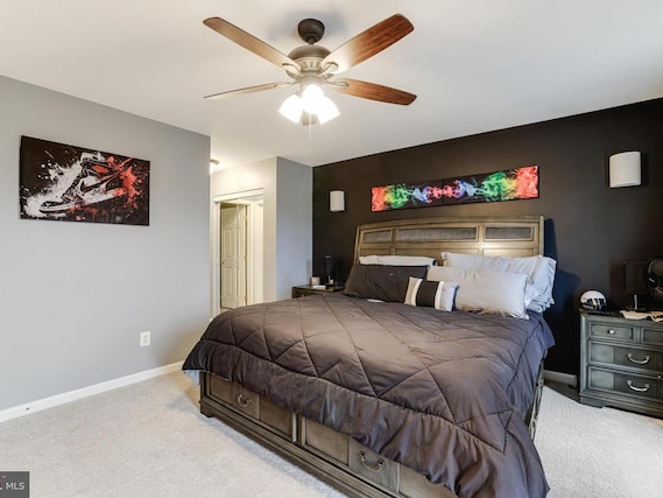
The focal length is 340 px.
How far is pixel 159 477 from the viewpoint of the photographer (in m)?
1.80

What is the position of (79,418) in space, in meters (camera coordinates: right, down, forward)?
(-1.84, 1.23, 2.40)

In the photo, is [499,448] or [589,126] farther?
[589,126]

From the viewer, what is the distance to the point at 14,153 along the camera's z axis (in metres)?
2.41

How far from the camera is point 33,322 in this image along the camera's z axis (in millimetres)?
2498

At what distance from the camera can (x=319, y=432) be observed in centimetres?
179

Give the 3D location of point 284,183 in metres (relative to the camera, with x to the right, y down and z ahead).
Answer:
(-0.65, -0.91, 4.65)

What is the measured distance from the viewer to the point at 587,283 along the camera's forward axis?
312 centimetres

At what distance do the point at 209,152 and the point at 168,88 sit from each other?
1.12 meters

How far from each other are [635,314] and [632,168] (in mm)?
1175

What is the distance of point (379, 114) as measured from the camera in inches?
124

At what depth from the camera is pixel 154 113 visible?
10.1ft

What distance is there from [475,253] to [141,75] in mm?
3313

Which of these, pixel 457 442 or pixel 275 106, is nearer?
pixel 457 442

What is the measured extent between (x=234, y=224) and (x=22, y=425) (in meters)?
4.33

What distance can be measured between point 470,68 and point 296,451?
2.69 meters

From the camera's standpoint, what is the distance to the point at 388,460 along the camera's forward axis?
1.55 metres

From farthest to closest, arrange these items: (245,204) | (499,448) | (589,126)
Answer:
(245,204)
(589,126)
(499,448)

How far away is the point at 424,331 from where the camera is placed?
6.67ft

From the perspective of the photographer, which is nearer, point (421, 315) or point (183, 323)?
point (421, 315)

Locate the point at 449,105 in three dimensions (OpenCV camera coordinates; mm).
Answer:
(1020, -1247, 2953)

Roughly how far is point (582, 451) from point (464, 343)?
1.16 meters

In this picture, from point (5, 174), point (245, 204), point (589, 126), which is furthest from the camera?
point (245, 204)
